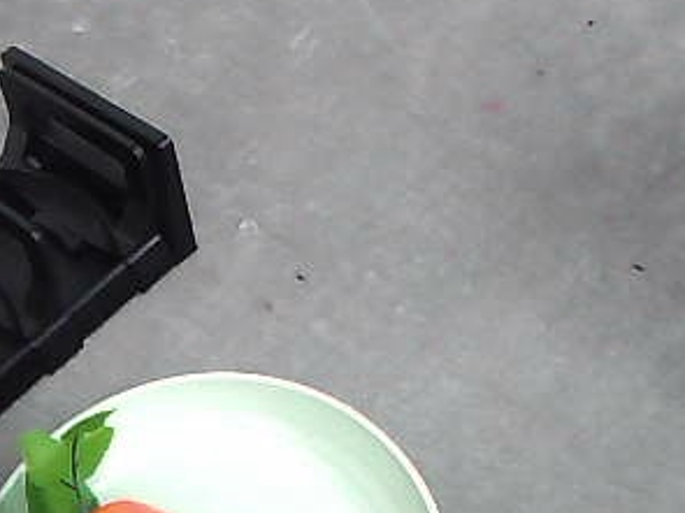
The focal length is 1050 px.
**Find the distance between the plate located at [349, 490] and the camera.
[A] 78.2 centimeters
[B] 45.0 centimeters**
[B] 45.0 centimeters

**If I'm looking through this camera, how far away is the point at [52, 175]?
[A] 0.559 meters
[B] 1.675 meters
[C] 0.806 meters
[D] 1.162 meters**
[A] 0.559 meters

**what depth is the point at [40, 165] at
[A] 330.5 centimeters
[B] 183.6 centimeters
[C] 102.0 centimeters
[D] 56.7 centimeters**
[D] 56.7 centimeters

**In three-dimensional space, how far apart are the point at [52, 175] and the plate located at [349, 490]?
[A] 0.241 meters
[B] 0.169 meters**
[A] 0.241 meters

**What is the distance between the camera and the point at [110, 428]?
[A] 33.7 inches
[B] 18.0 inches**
[B] 18.0 inches

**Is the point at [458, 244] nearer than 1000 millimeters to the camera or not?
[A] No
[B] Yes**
[B] Yes

